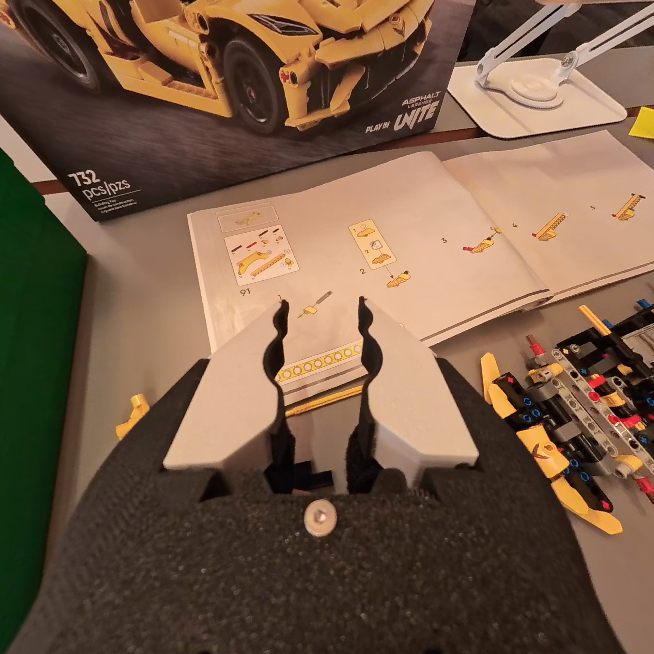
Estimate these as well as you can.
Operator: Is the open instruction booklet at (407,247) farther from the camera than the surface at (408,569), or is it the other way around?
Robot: open instruction booklet at (407,247)
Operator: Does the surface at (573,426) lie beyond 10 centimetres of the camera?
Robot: yes
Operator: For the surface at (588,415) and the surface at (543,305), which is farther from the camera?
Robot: surface at (543,305)
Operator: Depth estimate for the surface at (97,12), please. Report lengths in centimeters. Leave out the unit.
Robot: 15.9
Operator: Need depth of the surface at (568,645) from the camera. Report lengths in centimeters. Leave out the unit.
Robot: 3.7
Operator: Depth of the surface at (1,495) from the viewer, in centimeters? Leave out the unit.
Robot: 13.3
